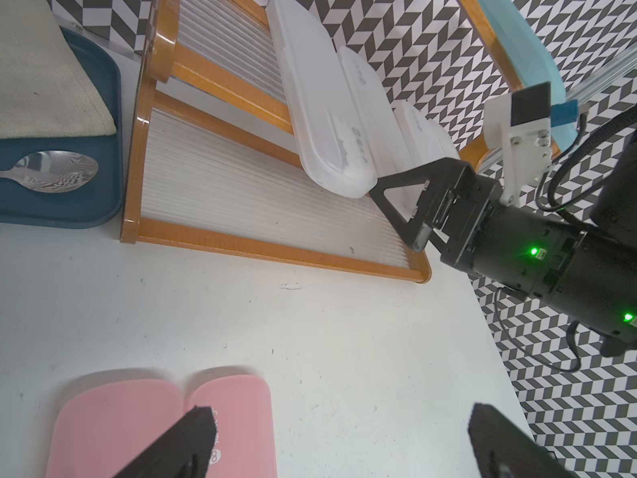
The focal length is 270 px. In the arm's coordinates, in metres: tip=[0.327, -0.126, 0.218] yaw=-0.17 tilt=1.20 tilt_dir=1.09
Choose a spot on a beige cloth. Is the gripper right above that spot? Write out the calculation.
Beige cloth: pixel (6, 83)
Where the gripper would land: (178, 442)
Gap right in the image ≈ -0.214 m
Gap up in the image ≈ 0.232 m
Image right, in the arm's axes = (cos(yaw), sin(yaw)) = (cos(-0.17), sin(-0.17)) = (0.986, -0.169)
Image up, in the arm's axes = (-sin(yaw), cos(yaw)) = (0.169, 0.986)
Move = gap right × image right + gap up × image up = -0.214 × (0.986, -0.169) + 0.232 × (0.169, 0.986) = (-0.172, 0.265) m
Target = tip + move = (0.327, -0.126) + (-0.172, 0.265) = (0.155, 0.139) m
Distance to move = √((-0.172)² + 0.265²) = 0.316 m
Lined up (within 0.02 m)? 0.316 ≥ 0.02, so no
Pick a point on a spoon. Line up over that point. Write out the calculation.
Spoon: pixel (52, 172)
Where the gripper would land: (178, 442)
Gap right in the image ≈ -0.157 m
Gap up in the image ≈ 0.171 m
Image right, in the arm's axes = (cos(yaw), sin(yaw)) = (cos(-0.17), sin(-0.17)) = (0.986, -0.169)
Image up, in the arm's axes = (-sin(yaw), cos(yaw)) = (0.169, 0.986)
Move = gap right × image right + gap up × image up = -0.157 × (0.986, -0.169) + 0.171 × (0.169, 0.986) = (-0.126, 0.195) m
Target = tip + move = (0.327, -0.126) + (-0.126, 0.195) = (0.201, 0.069) m
Distance to move = √((-0.126)² + 0.195²) = 0.232 m
Lined up to begin with (within 0.02 m)? 0.232 ≥ 0.02, so no
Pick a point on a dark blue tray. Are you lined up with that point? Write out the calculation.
Dark blue tray: pixel (41, 212)
Where the gripper would land: (178, 442)
Gap right in the image ≈ -0.151 m
Gap up in the image ≈ 0.142 m
Image right, in the arm's axes = (cos(yaw), sin(yaw)) = (cos(-0.17), sin(-0.17)) = (0.986, -0.169)
Image up, in the arm's axes = (-sin(yaw), cos(yaw)) = (0.169, 0.986)
Move = gap right × image right + gap up × image up = -0.151 × (0.986, -0.169) + 0.142 × (0.169, 0.986) = (-0.125, 0.166) m
Target = tip + move = (0.327, -0.126) + (-0.125, 0.166) = (0.202, 0.040) m
Distance to move = √((-0.125)² + 0.166²) = 0.208 m
Lined up (within 0.02 m)? 0.208 ≥ 0.02, so no
